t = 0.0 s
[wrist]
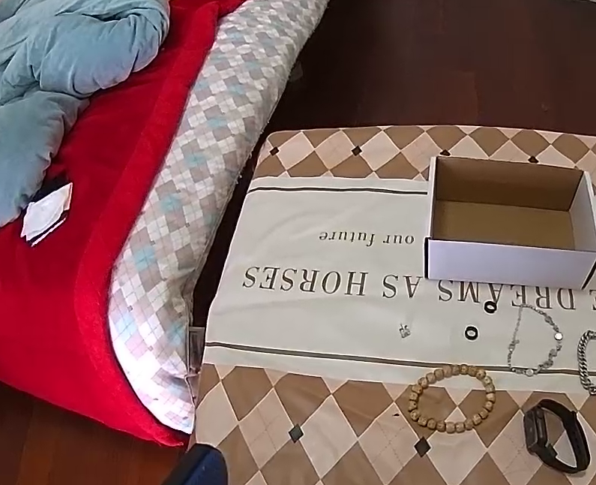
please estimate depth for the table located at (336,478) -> 37.6 centimeters.
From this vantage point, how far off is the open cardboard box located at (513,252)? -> 40.7 centimeters.
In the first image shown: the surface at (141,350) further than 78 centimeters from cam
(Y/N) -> N.
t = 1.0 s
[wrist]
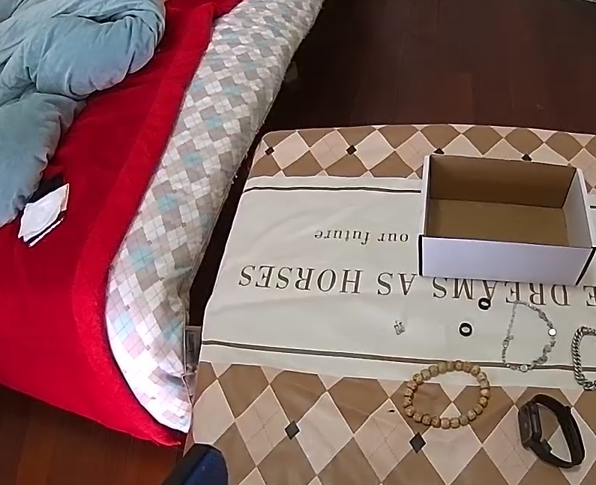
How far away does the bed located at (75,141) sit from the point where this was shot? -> 75.1 centimeters.
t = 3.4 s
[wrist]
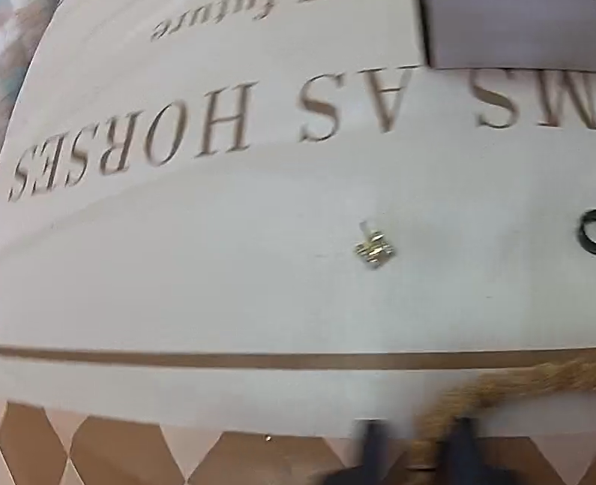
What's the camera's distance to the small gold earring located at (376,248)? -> 13.7 centimeters.
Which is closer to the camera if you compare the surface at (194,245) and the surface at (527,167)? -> The surface at (527,167).
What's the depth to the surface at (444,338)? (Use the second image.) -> 43.5 centimeters.
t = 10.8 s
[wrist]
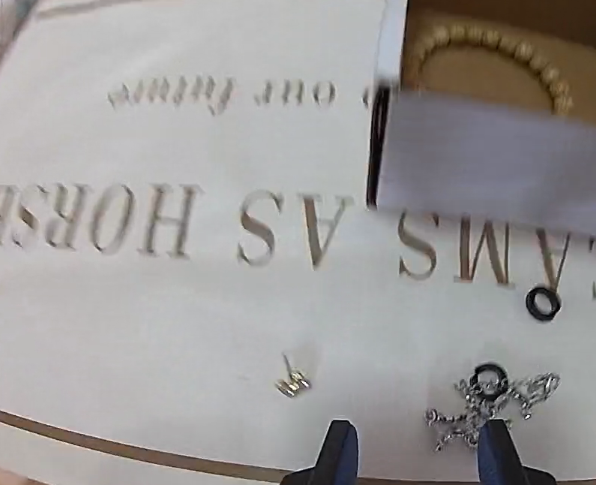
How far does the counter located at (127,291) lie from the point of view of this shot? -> 17.1 centimeters.
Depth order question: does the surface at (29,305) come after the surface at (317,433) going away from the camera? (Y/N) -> Y.
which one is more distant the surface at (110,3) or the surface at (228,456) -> The surface at (110,3).
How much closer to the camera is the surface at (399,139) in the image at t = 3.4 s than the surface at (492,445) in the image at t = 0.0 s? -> 21.2 centimeters.
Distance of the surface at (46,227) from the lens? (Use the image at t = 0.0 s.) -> 59.9 centimeters.
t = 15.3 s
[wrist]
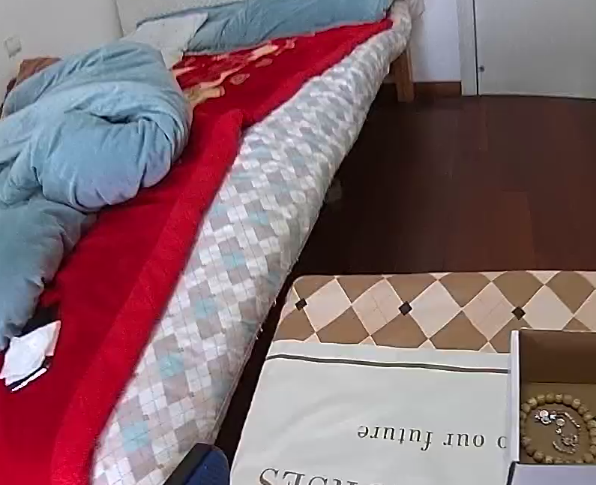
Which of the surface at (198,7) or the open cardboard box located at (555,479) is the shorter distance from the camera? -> The open cardboard box located at (555,479).
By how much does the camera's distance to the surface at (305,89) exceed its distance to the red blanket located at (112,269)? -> 45.7 centimeters.
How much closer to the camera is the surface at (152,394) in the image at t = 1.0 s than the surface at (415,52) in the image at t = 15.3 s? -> 145.5 centimeters.
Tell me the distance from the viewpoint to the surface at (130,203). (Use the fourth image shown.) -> 18.4 centimeters.
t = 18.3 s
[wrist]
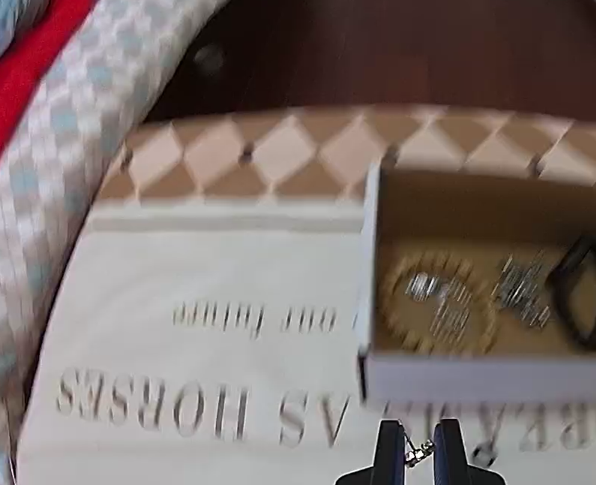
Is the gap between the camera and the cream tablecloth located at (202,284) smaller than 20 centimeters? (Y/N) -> N.
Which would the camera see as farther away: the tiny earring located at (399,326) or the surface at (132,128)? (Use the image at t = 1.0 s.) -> The surface at (132,128).
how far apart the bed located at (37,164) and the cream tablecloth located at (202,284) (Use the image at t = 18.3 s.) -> 26.8 centimeters.
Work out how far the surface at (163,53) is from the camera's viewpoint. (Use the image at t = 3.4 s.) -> 19.6 centimeters.
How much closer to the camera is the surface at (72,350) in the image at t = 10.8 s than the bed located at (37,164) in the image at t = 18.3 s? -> 26.2 centimeters.
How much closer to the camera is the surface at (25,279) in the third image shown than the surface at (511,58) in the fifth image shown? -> 169.1 centimeters.
